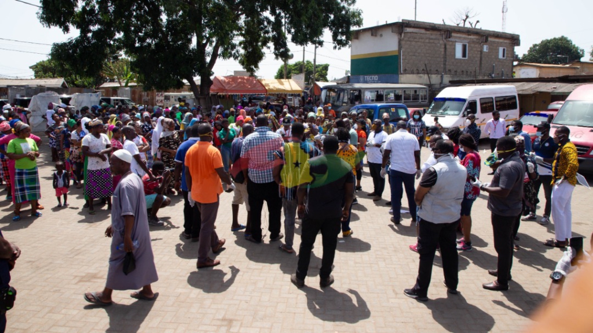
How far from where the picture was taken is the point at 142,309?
4164 mm

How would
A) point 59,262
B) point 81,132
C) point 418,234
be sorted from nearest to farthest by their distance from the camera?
point 418,234, point 59,262, point 81,132

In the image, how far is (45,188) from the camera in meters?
9.48

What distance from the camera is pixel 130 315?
13.3 feet

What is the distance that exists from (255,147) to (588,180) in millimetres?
10032

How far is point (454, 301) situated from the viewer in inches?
172

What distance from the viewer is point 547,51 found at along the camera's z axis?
75.6m

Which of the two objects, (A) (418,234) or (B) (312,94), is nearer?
(A) (418,234)

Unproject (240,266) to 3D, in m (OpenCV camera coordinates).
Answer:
(-0.72, 1.29, 5.23)

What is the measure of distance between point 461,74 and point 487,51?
393cm

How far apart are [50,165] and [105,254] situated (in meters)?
8.63

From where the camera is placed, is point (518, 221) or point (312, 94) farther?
point (312, 94)

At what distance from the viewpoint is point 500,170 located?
4.49 meters

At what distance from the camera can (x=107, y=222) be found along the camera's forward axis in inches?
273

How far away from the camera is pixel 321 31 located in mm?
22328

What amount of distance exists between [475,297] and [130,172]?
3.90 m

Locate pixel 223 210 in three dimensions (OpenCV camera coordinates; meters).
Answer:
(-1.39, 0.85, 7.79)

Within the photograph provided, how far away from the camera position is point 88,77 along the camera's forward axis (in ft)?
65.4

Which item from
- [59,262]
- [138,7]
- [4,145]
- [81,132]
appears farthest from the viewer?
[138,7]

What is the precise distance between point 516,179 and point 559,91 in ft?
69.3

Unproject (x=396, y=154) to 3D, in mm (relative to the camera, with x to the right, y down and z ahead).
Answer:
(1643, -194, 6660)

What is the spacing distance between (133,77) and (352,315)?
1881 inches

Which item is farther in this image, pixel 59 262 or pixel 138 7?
pixel 138 7
